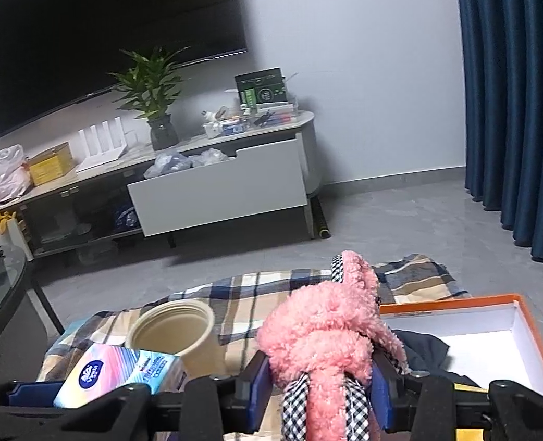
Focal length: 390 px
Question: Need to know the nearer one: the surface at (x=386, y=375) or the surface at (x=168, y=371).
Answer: surface at (x=386, y=375)

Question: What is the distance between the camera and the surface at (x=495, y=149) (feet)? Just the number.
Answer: 4.2

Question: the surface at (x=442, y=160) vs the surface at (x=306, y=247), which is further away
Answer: surface at (x=442, y=160)

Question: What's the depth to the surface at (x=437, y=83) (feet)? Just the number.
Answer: 5.0

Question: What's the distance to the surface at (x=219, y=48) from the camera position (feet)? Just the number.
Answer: 4.8

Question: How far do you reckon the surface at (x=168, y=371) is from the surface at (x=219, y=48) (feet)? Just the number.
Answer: 4.9

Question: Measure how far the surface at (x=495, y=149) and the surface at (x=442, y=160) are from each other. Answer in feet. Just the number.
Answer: 1.4

